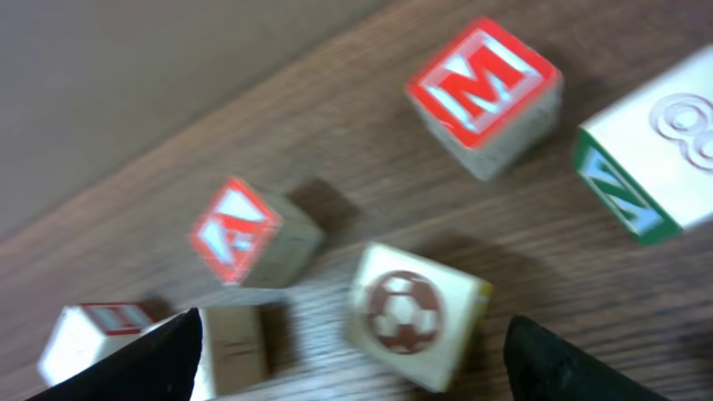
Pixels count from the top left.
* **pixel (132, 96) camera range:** 7 in.
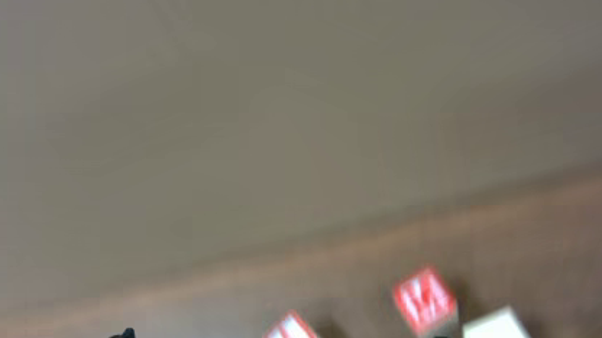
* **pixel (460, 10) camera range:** 9 in.
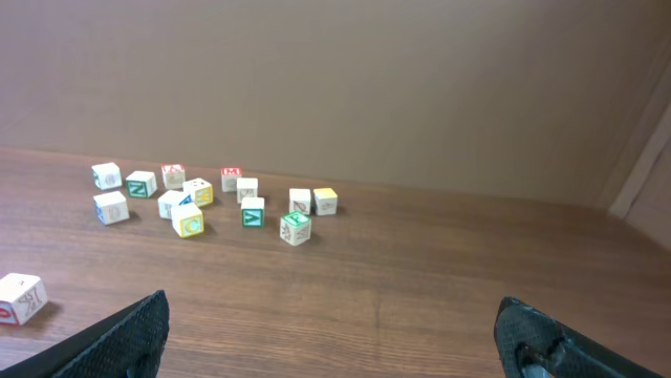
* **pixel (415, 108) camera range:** 23 in.
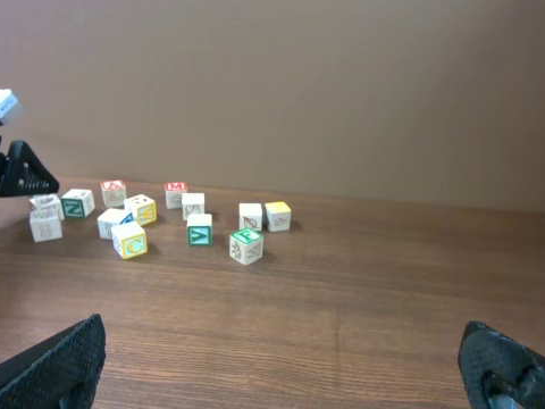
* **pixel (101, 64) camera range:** 22 in.
